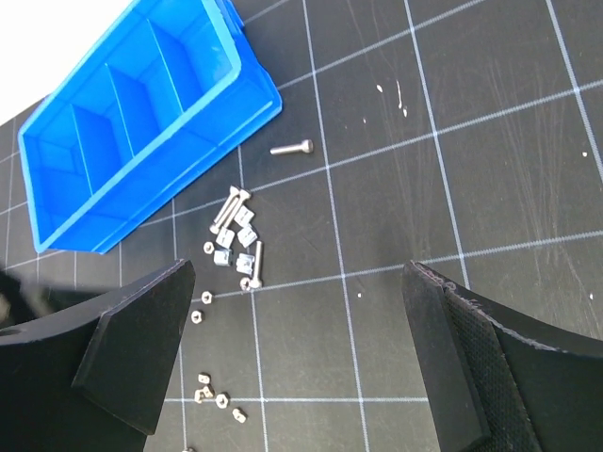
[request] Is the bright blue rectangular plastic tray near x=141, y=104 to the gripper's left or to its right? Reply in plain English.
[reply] Left for the bright blue rectangular plastic tray near x=141, y=104.
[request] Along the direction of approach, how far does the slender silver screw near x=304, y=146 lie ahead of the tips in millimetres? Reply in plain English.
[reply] That'd be 218 mm.
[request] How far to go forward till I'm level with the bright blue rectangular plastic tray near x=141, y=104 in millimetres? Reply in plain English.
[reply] It's 353 mm.
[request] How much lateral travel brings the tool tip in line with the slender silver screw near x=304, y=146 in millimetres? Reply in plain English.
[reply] About 4 mm to the right, I think.
